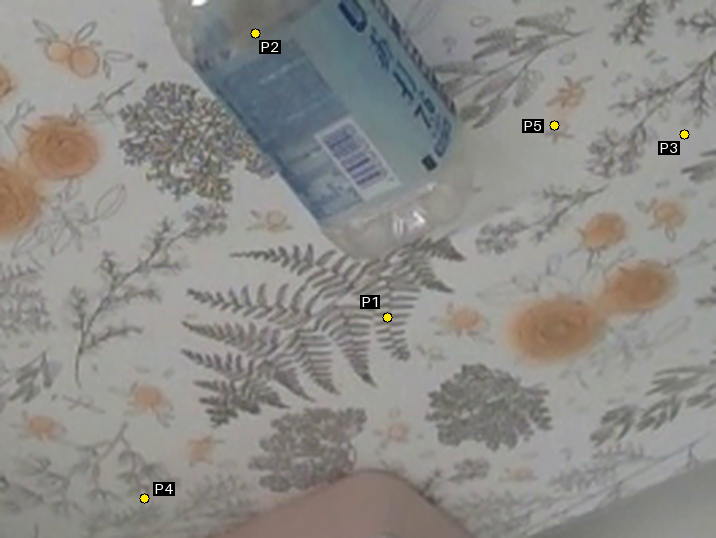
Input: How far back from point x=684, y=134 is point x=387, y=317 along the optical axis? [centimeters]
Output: 6.3 centimeters.
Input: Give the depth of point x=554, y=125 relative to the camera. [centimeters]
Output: 41.3 centimeters.
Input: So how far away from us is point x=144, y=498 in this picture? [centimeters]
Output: 56.3 centimeters.
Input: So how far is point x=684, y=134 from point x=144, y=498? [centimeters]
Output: 32.9 centimeters.
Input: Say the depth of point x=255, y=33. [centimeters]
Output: 32.7 centimeters.
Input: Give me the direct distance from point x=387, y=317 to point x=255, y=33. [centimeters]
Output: 18.6 centimeters.
